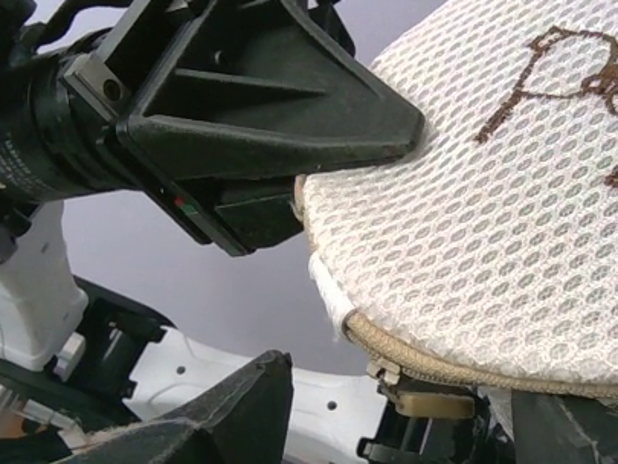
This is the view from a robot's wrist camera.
[request] Report the depth value at the spot at <220, 61>. Use metres. Tell me briefly.
[reply] 0.215 m or so.
[request] How much distance lies between the spot at <272, 151> and the spot at <540, 428>, point to point (metres)? Tell me briefly.
[reply] Somewhere around 0.106 m.
[request] Judging by depth only, is the spot at <266, 188> nearer to the viewer than the spot at <90, 208>? (yes/no)
[reply] yes
[request] Distance of the spot at <357, 124> from the lens (metres)? Tell me briefly.
[reply] 0.172 m, roughly.
[request] How far from the camera would you say the spot at <272, 151> is (metres)? Tell me briefly.
[reply] About 0.179 m.
[request] What's the camera's distance to the spot at <318, 81> (metres)? Tell me briefly.
[reply] Approximately 0.193 m.
[request] the camera and the spot at <540, 428> more than 0.07 m apart? (yes/no)
[reply] yes
